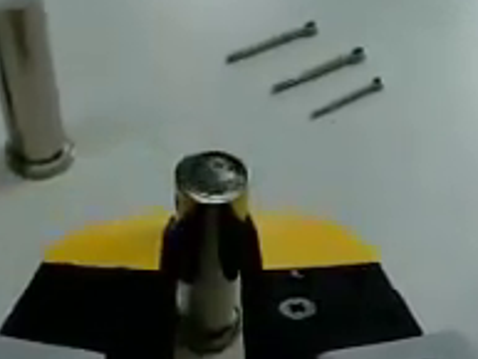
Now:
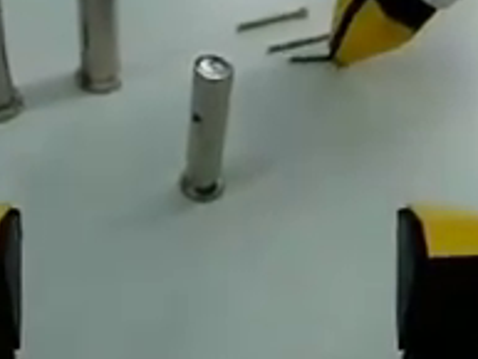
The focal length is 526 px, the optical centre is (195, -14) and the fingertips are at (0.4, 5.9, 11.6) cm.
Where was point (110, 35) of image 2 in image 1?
[40, 92]
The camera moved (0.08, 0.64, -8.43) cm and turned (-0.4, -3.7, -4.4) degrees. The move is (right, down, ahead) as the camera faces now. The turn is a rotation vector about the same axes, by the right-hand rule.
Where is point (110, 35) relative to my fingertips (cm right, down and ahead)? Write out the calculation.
Match in image 1: (40, 92)
Lens distortion: small
Corrected for the turn = (40, 92) rotated by (0.4, 3.7, 4.4) degrees = (69, 76)
Shift in x = 69 − 110 = -41 px
Pixels from centre = 69 − 195 = -126 px
Depth = (focal length × move right − pixels from centre × move ahead) / shift = (526 × 0.08 − (-126) × (-8.43)) / (-41) = (42.08 − 1062.18) / (-41) = -1020.1 / (-41) = 24.9 cm
Right of the camera = (x − centre x) × depth / focal length = (110 − 195) × 24.9 / 526 = -4.0 cm
Down from the camera = (y − centre y) × depth / focal length = (35 − (-14)) × 24.9 / 526 = 2.3 cm
Offset = (right, down, depth) − fingertips = (-4.0, 2.3, 24.9) − (0.4, 5.9, 11.6) = (-4.4, -3.6, 13.3) cm
Between the fingers? no
